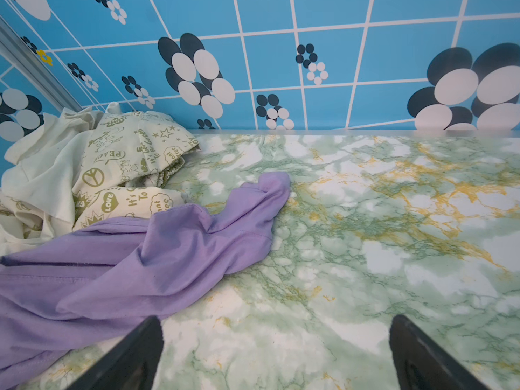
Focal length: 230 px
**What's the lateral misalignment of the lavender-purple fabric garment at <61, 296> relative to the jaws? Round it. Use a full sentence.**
The side offset from the fingertips to the lavender-purple fabric garment at <61, 296> works out to 28 cm left.

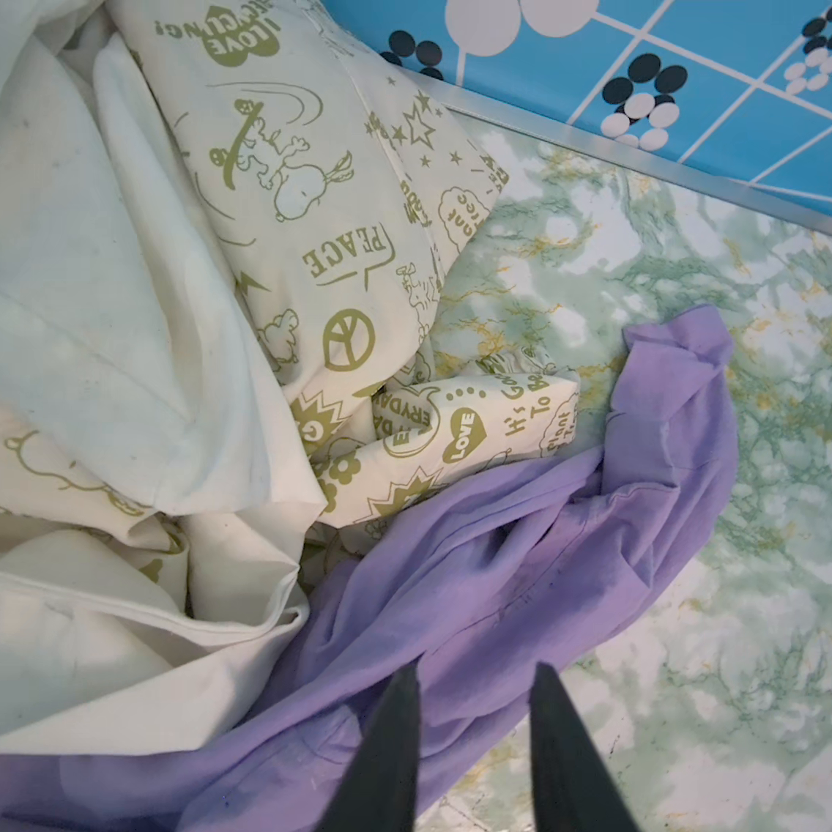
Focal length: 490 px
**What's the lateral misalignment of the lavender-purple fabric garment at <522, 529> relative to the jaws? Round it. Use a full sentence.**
The side offset from the fingertips to the lavender-purple fabric garment at <522, 529> works out to 3 cm right.

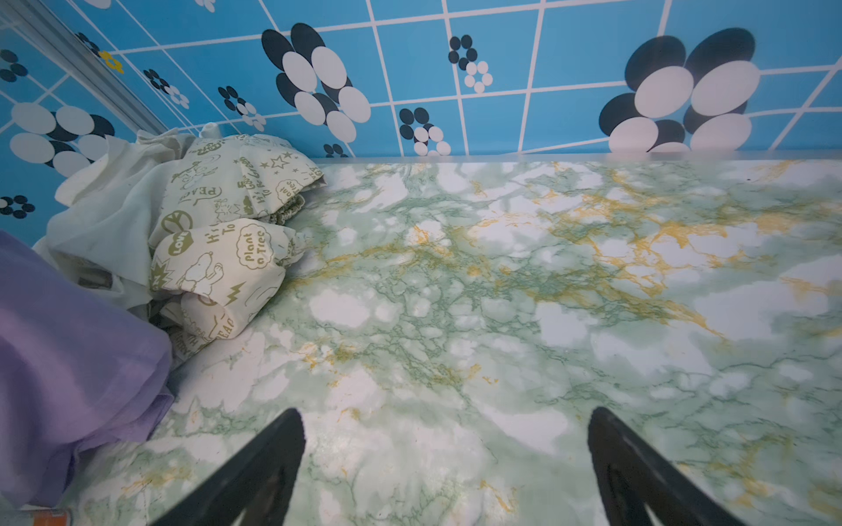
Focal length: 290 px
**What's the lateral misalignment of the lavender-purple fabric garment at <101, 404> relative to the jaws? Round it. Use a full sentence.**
The side offset from the fingertips to the lavender-purple fabric garment at <101, 404> works out to 31 cm left.

